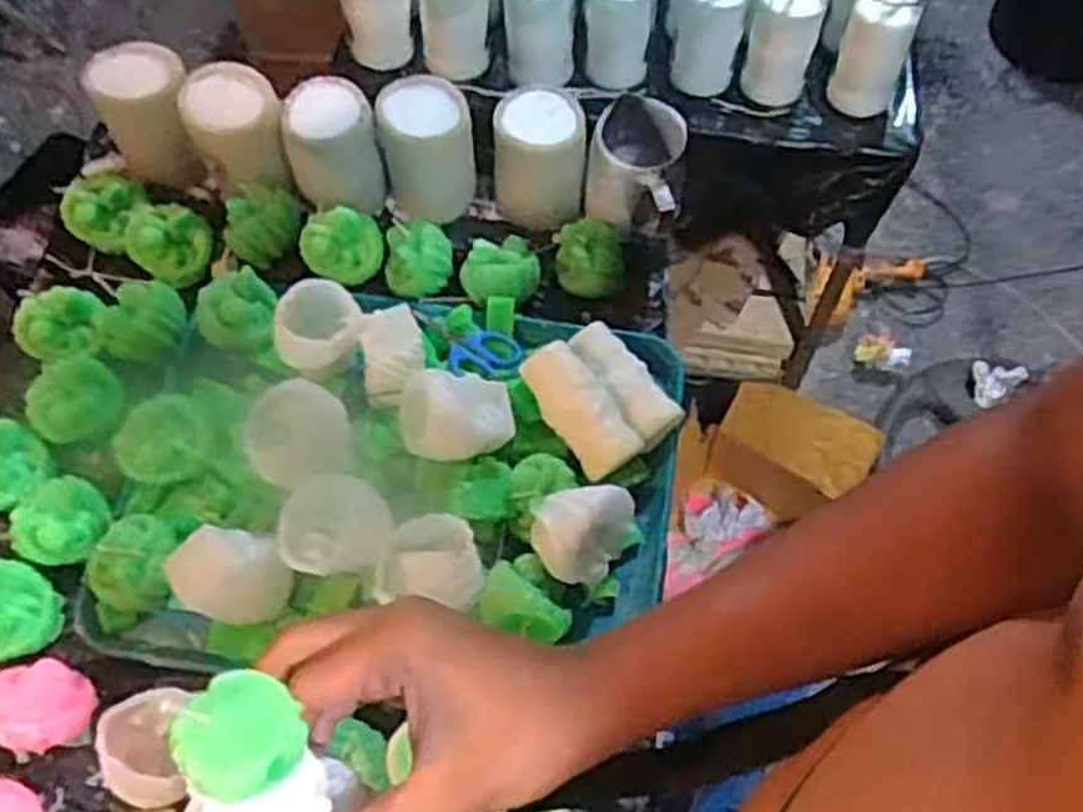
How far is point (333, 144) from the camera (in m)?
0.846
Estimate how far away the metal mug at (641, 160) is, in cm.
88.8
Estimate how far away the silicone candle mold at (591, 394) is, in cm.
79.3
